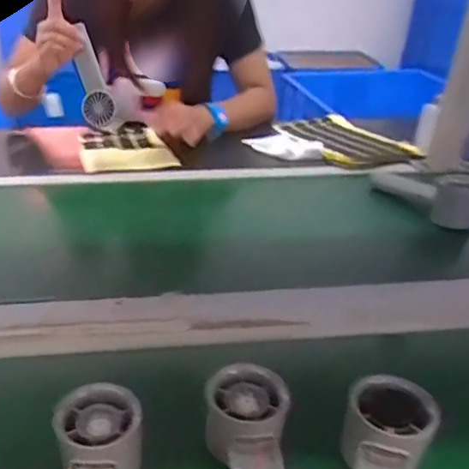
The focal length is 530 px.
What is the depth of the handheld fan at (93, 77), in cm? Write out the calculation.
Edges: (76, 24), (109, 125)
Real size ≈ 16.4 cm
Apparent size = √((109 - 76)² + (125 - 24)²) = 106 px
Distance = focal length × real size / apparent size = 530 × 16.4 / 106 = 82.0 cm
